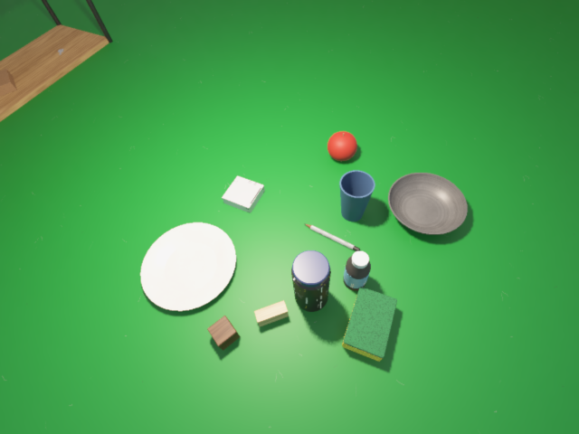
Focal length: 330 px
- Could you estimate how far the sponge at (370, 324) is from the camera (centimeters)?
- Somewhere near 60.7 cm.
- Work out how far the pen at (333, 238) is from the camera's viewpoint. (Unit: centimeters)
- I'd estimate 74.5 cm.
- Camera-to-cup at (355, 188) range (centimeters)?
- That's 75.5 cm.
